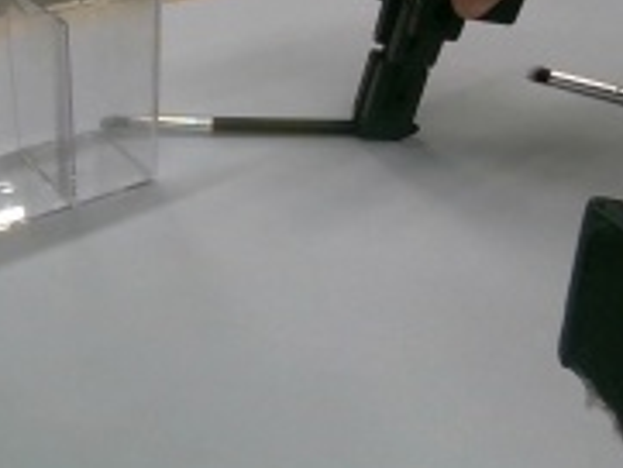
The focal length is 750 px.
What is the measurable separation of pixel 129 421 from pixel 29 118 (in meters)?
0.117

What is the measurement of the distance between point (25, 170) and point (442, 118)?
223mm

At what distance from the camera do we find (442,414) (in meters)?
0.239

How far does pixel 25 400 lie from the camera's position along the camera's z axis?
0.216 meters

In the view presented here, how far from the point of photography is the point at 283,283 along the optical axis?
0.916ft

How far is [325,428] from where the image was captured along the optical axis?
0.227 meters

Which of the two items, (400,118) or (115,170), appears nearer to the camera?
(115,170)

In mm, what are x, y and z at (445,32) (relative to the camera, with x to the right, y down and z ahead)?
(55, -86, 331)

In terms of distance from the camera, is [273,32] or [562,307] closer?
[562,307]

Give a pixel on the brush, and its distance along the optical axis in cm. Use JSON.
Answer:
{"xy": [242, 125], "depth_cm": 36.9}

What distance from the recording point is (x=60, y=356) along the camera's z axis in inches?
9.17

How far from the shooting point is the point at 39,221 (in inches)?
11.35

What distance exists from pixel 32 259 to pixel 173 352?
72 millimetres

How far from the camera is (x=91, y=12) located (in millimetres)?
254

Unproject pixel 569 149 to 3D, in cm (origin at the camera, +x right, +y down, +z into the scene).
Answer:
(12.0, -4.2, 39.1)

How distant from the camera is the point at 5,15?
0.764ft

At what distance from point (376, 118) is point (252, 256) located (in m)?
0.114

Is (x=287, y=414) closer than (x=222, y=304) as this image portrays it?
Yes
